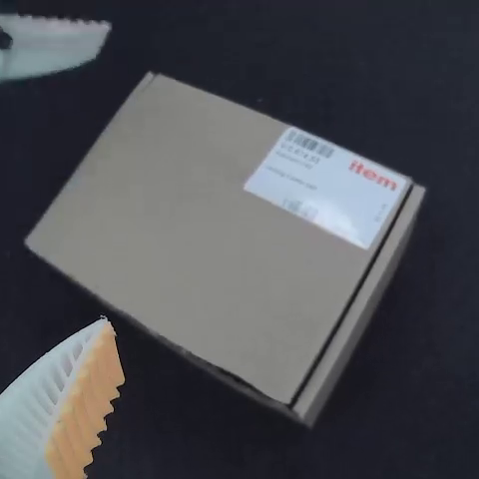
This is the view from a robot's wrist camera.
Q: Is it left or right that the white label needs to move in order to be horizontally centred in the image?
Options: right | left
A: left
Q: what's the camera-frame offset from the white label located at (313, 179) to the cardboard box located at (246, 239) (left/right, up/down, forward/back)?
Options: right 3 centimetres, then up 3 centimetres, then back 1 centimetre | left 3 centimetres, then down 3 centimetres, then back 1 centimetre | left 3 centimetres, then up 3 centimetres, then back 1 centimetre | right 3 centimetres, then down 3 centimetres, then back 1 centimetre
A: left 3 centimetres, then down 3 centimetres, then back 1 centimetre
